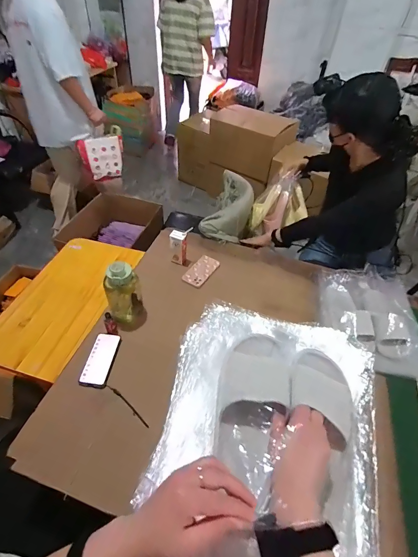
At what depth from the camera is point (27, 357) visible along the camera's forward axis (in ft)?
2.988

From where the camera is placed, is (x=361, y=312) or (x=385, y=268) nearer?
(x=361, y=312)

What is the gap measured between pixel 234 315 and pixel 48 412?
1.791 feet

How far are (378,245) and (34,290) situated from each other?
1398mm

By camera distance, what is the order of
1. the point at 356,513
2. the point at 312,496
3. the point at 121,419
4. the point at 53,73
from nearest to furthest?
1. the point at 312,496
2. the point at 356,513
3. the point at 121,419
4. the point at 53,73

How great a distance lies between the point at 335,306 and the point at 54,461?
955 millimetres

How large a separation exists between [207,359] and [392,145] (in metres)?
0.953

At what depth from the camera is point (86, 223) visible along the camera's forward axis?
1.747m

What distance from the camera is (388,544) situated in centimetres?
67.1

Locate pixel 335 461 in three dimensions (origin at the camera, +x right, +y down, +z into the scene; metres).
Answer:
(0.198, 0.285, 0.484)

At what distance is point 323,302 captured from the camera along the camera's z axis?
1107mm

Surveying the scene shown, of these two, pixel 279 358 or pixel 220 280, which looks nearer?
pixel 279 358

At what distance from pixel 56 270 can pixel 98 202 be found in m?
0.744

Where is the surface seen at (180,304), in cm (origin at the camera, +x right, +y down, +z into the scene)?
(-12.6, 11.1, 132.0)

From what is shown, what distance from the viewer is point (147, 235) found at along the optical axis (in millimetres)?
1564

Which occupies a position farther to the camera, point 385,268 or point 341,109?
point 385,268

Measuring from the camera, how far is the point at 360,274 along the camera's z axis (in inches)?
46.26

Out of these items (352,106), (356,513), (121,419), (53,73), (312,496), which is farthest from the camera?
(53,73)

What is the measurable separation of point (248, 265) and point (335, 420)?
0.866 metres

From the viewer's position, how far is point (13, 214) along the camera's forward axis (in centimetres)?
227.6

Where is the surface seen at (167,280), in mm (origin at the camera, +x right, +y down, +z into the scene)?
(-180, 5, 1298)

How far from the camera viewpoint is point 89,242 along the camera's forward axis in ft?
4.092

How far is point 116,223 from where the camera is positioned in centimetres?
184.1
